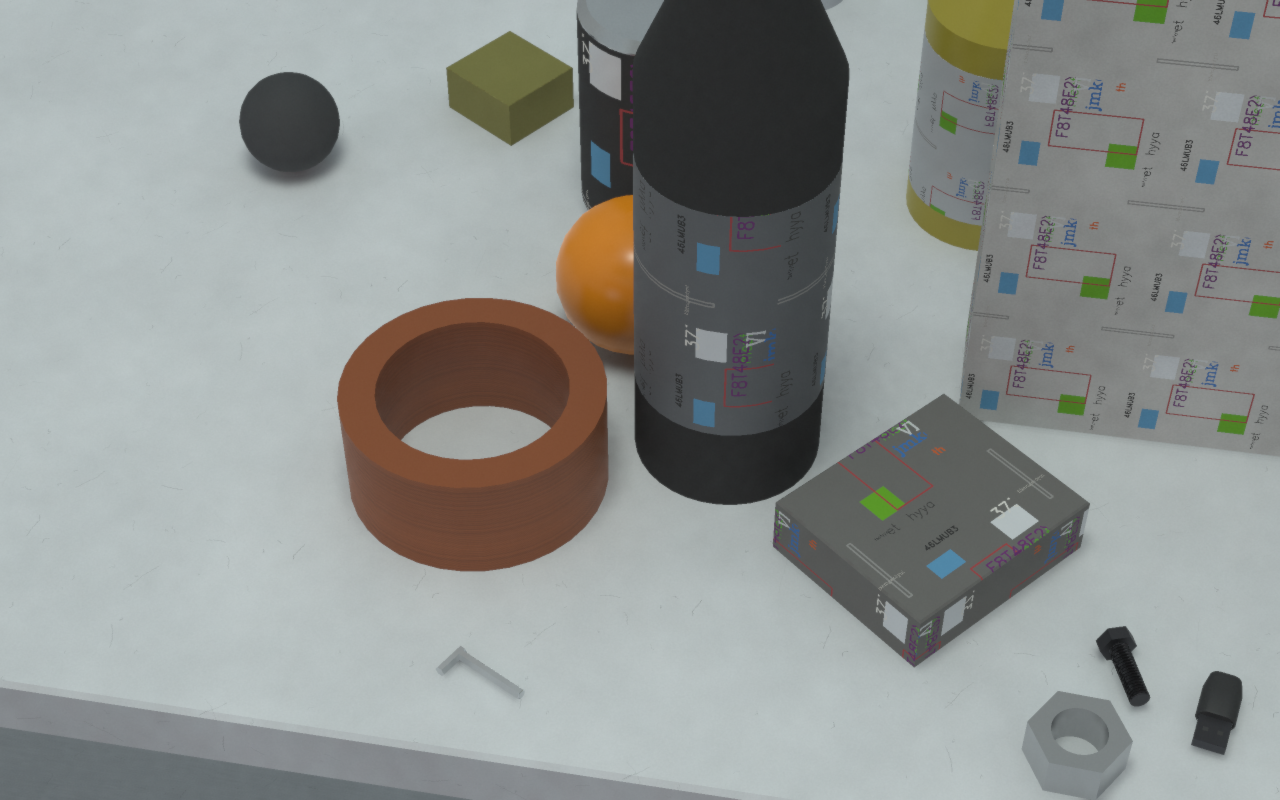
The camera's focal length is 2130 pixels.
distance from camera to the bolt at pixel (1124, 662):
0.783 metres
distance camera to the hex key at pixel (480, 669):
0.789 metres
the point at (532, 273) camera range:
0.950 metres
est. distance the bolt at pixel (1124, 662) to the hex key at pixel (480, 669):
0.237 metres
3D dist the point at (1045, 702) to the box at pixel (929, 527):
0.078 metres
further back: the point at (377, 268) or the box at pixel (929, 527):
the point at (377, 268)
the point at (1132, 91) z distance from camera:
0.757 metres
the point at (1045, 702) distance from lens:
0.782 metres
